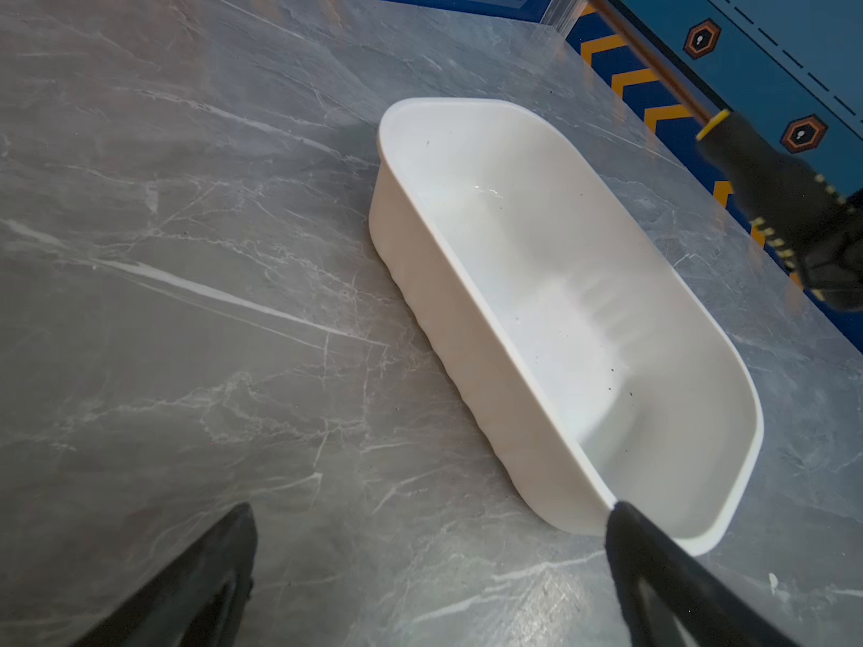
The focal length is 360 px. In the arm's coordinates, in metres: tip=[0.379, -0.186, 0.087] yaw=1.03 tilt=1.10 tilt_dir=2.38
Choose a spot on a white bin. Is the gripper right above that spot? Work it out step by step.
White bin: pixel (596, 369)
Where the gripper would land: (364, 547)
Offset right in the image ≈ 0.159 m
Offset up in the image ≈ 0.106 m
Image right, in the arm's axes = (cos(yaw), sin(yaw)) = (cos(1.03), sin(1.03)) = (0.515, 0.857)
Image up, in the arm's axes = (-sin(yaw), cos(yaw)) = (-0.857, 0.515)
Move = offset right × image right + offset up × image up = 0.159 × (0.515, 0.857) + 0.106 × (-0.857, 0.515) = (-0.009, 0.191) m
Target = tip + move = (0.379, -0.186) + (-0.009, 0.191) = (0.370, 0.005) m
Length of the move = √((-0.009)² + 0.191²) = 0.191 m
Lined up (within 0.02 m)? 0.191 ≥ 0.02, so no
